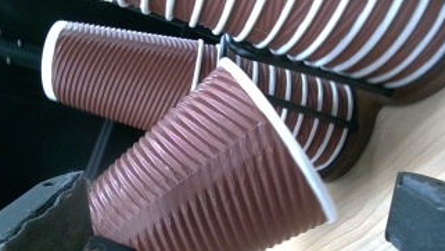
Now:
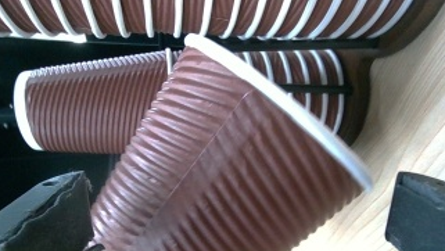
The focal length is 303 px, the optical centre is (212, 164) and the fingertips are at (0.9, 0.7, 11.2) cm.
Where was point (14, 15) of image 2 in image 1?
out of view
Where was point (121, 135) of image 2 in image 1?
[136, 108]
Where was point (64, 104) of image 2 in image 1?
[91, 64]
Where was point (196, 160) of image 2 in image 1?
[207, 161]
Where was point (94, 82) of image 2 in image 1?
[125, 52]
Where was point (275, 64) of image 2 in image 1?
[295, 84]
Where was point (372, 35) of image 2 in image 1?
[389, 85]
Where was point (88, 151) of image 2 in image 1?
[100, 115]
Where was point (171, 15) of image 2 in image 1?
[217, 14]
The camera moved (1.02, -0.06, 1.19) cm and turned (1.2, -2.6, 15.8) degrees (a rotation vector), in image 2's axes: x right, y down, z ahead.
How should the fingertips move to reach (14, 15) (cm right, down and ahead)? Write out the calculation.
Same point in image 1: out of view, so can't triangulate
Depth ≈ 15.1 cm
Right of the camera ≈ -10.0 cm
Down from the camera ≈ -7.5 cm
Offset = (right, down, depth) - fingertips = (-10.0, -7.5, 15.1) - (0.9, 0.7, 11.2) = (-10.9, -8.2, 3.9) cm
Between the fingers? no
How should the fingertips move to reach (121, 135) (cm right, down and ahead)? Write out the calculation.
Same point in image 1: (136, 108)
Lens distortion: small
With the camera's turn undone = (136, 108) rotated by (-1.2, 2.6, -15.8) degrees = (139, 136)
Parallax in x = 139 - 121 = 18 px
Pixels from centre = 139 - 212 = -73 px
Depth = (focal length × move right - pixels from centre × move ahead) / parallax = (303 × 1.02 - (-73) × 1.19) / 18 = (309.06 - (-86.87)) / 18 = 395.93 / 18 = 22.0 cm
Right of the camera = (x - centre x) × depth / focal length = (121 - 212) × 22.0 / 303 = -6.6 cm
Down from the camera = (y - centre y) × depth / focal length = (135 - 164) × 22.0 / 303 = -2.1 cm
Offset = (right, down, depth) - fingertips = (-6.6, -2.1, 22.0) - (0.9, 0.7, 11.2) = (-7.5, -2.8, 10.8) cm
Between the fingers? no
